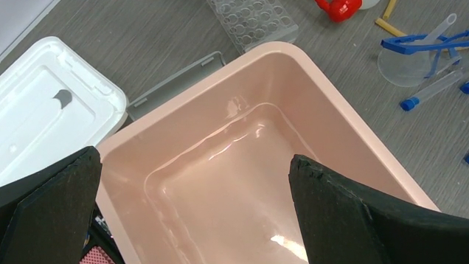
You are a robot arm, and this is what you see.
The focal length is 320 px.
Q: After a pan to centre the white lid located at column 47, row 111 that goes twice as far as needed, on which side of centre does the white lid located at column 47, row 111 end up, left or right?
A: right
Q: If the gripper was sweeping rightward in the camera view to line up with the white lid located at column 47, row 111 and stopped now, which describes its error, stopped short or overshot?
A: overshot
